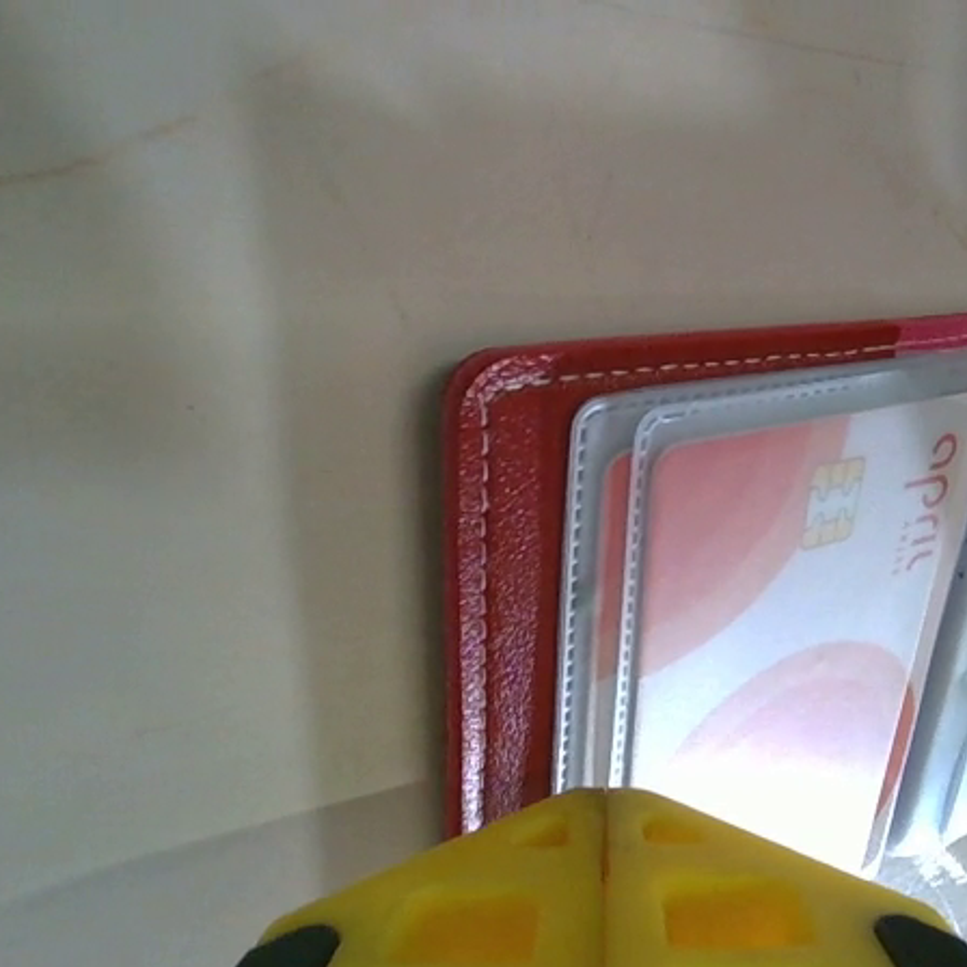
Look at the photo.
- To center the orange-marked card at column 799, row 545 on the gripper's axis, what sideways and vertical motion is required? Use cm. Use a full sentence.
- The alignment correction needed for the orange-marked card at column 799, row 545 in the gripper's frame is 2.5 centimeters to the right and 2.2 centimeters up.
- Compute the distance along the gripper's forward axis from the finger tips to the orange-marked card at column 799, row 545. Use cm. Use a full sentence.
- In the gripper's forward direction, the gap from the tips to the orange-marked card at column 799, row 545 measures 2.7 centimeters.
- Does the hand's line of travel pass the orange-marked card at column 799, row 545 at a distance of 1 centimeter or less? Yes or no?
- no
